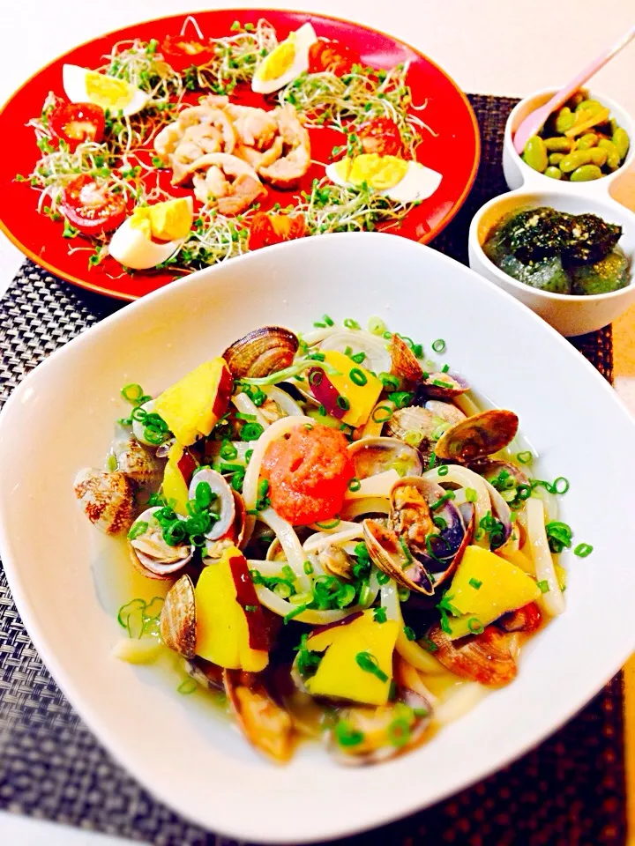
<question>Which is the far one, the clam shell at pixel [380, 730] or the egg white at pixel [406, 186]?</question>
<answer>The egg white.</answer>
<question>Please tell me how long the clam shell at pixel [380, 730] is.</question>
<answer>3 cm.</answer>
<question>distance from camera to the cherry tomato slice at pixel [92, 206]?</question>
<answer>39 cm.</answer>
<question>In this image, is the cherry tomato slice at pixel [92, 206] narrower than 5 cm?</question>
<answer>Yep.</answer>
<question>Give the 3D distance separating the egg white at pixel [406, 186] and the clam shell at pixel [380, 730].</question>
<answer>25 cm.</answer>
